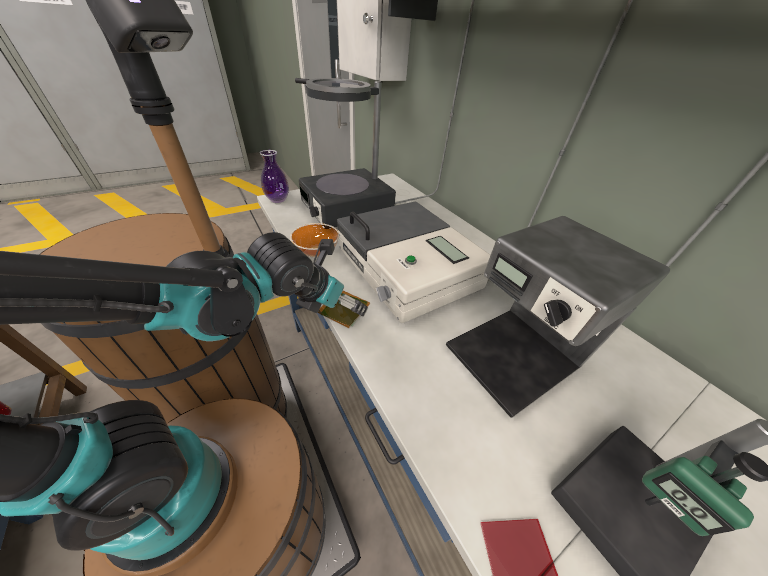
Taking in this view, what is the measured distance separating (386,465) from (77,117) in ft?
12.674

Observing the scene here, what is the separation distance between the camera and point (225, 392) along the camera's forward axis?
76.3 cm

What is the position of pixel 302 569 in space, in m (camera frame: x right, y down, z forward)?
(-0.196, 0.677, 0.685)

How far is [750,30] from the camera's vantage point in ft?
1.577

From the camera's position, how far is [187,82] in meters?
2.806

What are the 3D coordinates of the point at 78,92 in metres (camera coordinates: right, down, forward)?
(-2.678, -1.714, 2.495)

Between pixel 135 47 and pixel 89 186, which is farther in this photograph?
pixel 89 186

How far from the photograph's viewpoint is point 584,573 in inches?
15.69

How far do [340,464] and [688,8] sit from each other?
1.650m

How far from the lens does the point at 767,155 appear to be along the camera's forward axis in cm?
49.6

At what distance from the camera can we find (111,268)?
214mm

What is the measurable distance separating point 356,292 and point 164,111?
1.724 feet

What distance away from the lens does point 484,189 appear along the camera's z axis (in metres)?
1.050

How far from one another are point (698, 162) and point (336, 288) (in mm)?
770

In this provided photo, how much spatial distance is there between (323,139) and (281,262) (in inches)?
85.48

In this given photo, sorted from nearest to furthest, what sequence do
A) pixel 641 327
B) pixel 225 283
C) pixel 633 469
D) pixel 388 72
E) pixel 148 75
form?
pixel 225 283, pixel 148 75, pixel 633 469, pixel 641 327, pixel 388 72

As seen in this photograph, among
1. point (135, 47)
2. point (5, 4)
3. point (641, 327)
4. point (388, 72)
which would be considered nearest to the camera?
point (135, 47)

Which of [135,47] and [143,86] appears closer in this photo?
[135,47]

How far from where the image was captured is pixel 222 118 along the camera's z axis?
10.215 feet

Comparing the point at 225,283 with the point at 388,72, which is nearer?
the point at 225,283

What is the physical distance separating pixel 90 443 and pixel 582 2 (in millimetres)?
1194

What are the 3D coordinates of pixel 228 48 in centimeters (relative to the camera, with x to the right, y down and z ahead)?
(-180.4, -277.9, 330.3)

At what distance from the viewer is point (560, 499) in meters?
0.450
